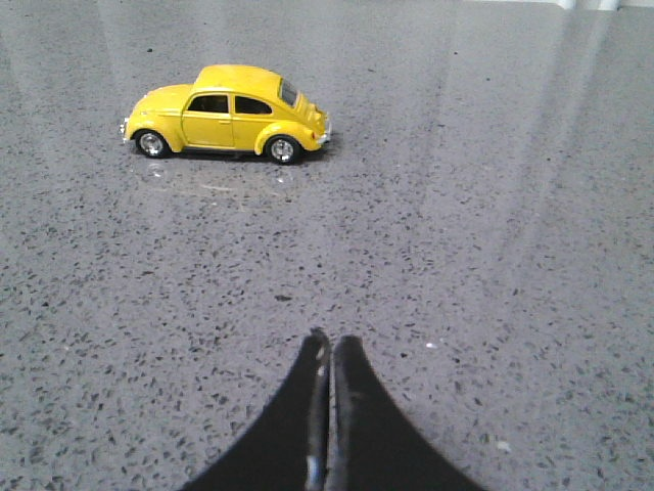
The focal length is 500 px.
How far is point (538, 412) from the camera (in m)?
0.155
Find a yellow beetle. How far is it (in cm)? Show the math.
Pixel: (239, 107)
Edge pixels: (134, 109), (328, 117)
Size in pixels = sqrt((328 - 134)**2 + (117 - 109)**2) = 194 px
True size ~ 10.5 cm
Distance = focal length * true size / size in pixels = 500 * 10.5 / 194 = 27.1 cm
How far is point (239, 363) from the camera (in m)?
0.166
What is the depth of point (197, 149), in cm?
26.8
